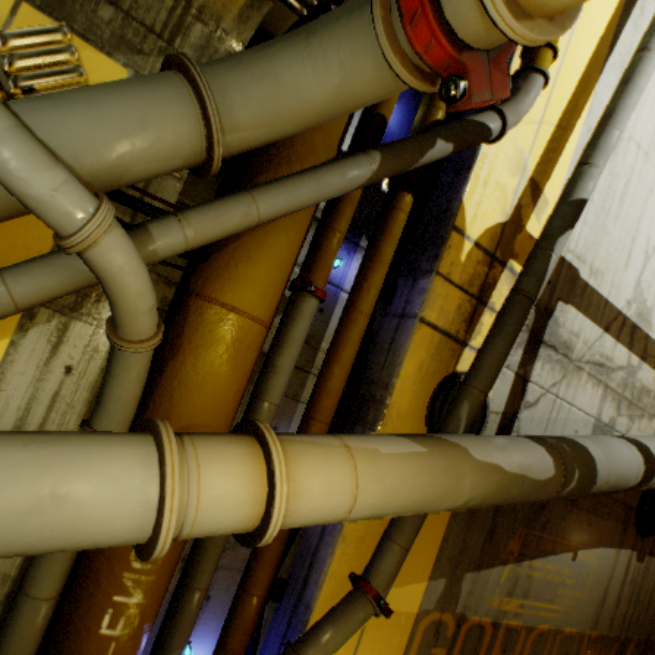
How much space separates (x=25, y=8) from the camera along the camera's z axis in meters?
2.48

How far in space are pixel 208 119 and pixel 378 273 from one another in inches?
85.5

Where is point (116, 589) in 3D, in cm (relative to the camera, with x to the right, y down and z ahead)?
(-134, 166, 280)

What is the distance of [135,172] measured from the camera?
7.63ft

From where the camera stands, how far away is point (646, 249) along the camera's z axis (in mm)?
6682

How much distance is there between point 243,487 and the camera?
7.16ft

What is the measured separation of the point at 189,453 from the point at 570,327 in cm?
512

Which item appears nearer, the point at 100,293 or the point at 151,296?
the point at 151,296

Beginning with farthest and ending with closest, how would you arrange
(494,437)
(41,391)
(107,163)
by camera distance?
1. (494,437)
2. (41,391)
3. (107,163)

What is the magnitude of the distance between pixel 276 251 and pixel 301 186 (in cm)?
46

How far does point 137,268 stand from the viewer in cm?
225

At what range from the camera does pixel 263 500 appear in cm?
224

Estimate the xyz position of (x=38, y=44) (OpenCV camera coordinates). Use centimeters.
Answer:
(-164, -160, 249)

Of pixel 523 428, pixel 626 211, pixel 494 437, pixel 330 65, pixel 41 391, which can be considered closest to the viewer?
pixel 330 65

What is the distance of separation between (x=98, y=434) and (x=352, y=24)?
2.27 metres

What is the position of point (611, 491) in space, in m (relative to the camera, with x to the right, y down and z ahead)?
(2.39, 1.41, 4.30)

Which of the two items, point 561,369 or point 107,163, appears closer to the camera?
point 107,163

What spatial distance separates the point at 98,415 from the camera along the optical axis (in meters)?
2.68

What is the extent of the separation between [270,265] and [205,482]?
1618mm

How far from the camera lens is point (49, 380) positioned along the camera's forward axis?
8.86ft

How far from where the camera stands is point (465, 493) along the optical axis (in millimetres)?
3095

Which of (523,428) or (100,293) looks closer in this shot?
(100,293)

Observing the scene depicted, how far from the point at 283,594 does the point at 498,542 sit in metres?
2.57
